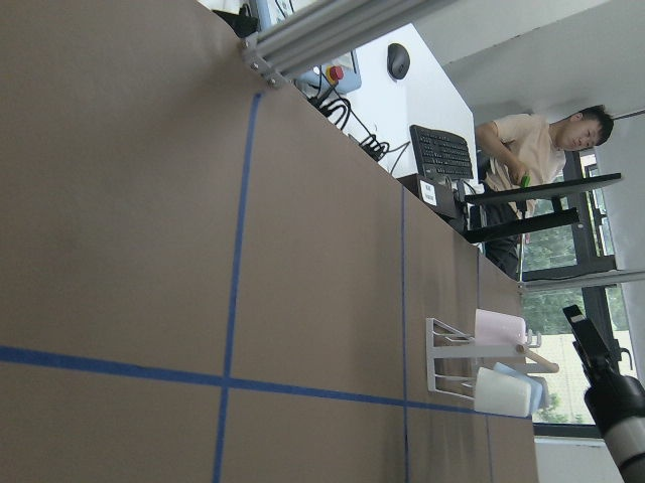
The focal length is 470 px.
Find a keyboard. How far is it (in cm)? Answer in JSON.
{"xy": [441, 155], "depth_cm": 136.5}
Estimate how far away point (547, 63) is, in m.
2.304
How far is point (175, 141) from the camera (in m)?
0.473
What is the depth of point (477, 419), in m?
1.009
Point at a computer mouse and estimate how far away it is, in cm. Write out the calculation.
Pixel: (397, 52)
Edges: (398, 43), (398, 78)
Apparent span = 78 − 43 = 35 px
Physical span ≈ 9.3 cm
Distance from the camera = focal length × physical span ÷ apparent span = 470 × 9.3 ÷ 35 = 124.9 cm
